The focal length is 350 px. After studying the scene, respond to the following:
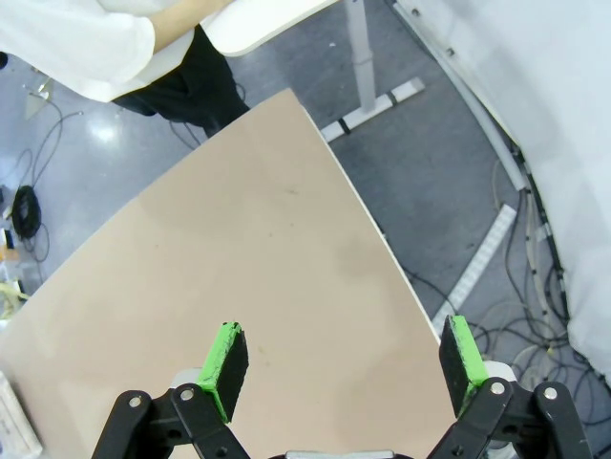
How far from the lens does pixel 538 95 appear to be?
0.766m

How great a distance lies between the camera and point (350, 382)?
0.420m

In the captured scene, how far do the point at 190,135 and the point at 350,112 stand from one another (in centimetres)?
69.7

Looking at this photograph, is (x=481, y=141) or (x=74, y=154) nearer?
(x=481, y=141)

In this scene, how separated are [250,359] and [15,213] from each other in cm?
218.5

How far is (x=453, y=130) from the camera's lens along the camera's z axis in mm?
1205

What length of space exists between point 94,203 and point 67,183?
292 mm

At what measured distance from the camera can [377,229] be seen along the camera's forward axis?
16.35 inches

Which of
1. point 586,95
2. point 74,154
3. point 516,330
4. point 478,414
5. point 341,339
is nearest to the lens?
point 478,414

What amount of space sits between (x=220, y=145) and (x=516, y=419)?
1.522 ft

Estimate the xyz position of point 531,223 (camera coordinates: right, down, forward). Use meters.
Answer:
(0.837, -0.049, 1.134)

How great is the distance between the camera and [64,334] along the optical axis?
20.52 inches

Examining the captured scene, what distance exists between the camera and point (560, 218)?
95.5 cm

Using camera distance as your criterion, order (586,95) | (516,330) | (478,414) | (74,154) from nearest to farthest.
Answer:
(478,414) → (586,95) → (516,330) → (74,154)

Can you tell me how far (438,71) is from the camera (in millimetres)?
1222

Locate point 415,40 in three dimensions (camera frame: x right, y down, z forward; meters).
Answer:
(0.437, -0.813, 1.242)

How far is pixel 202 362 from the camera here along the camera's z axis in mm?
461

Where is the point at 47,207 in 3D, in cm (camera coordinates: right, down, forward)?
(-153.9, -16.5, 161.2)

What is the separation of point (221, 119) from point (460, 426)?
885 millimetres

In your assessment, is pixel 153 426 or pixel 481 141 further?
pixel 481 141

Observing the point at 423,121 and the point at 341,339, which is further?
the point at 423,121

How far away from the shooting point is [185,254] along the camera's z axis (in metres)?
0.471

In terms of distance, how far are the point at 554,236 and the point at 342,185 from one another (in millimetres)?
1084
